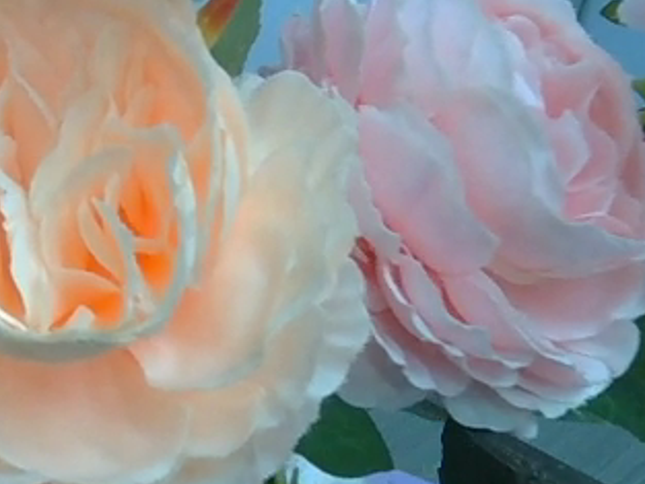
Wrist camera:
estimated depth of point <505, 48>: 0.132 meters
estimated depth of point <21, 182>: 0.087 meters
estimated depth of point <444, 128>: 0.128 meters
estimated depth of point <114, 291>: 0.084 meters
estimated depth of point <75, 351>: 0.080 meters
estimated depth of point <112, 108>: 0.090 meters
